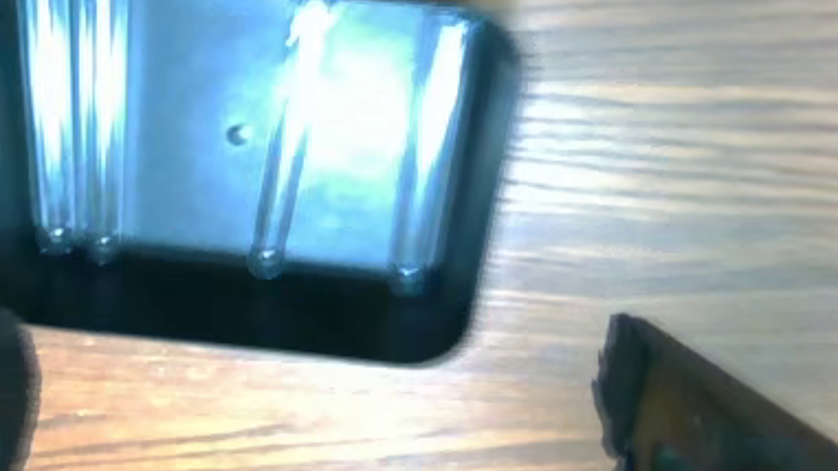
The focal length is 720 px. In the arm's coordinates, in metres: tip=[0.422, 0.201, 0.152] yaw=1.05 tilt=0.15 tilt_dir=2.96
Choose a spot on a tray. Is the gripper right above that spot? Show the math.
Tray: at (207, 311)
Spot straight below the gripper: (345, 59)
Error right in the image ≈ -0.048 m
Error up in the image ≈ -0.092 m
Image right, in the arm's axes = (cos(yaw), sin(yaw)) = (cos(1.05), sin(1.05)) = (0.498, 0.867)
Image up, in the arm's axes = (-sin(yaw), cos(yaw)) = (-0.867, 0.498)
Move = error right · image right + error up · image up = -0.048 · (0.498, 0.867) + (-0.092) · (-0.867, 0.498) = (0.056, -0.087) m
Target = tip + move = (0.422, 0.201) + (0.056, -0.087) = (0.478, 0.114) m
Length of the move = √(0.056² + (-0.087)²) = 0.103 m
Lined up (within 0.02 m)? 0.103 ≥ 0.02, so no
